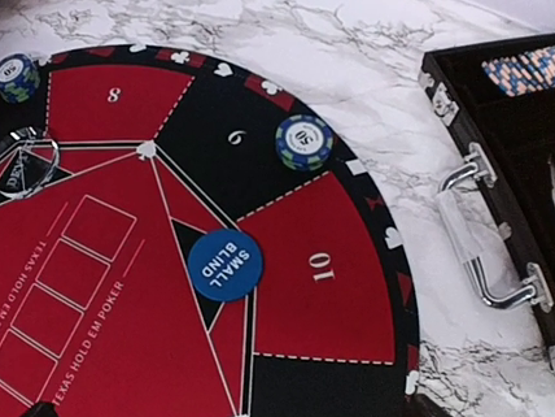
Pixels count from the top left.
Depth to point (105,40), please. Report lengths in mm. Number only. 371
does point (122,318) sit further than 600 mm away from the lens nope
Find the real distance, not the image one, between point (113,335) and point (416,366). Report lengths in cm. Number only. 19
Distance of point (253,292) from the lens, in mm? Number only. 280
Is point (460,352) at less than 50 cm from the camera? yep
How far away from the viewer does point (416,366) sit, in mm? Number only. 264
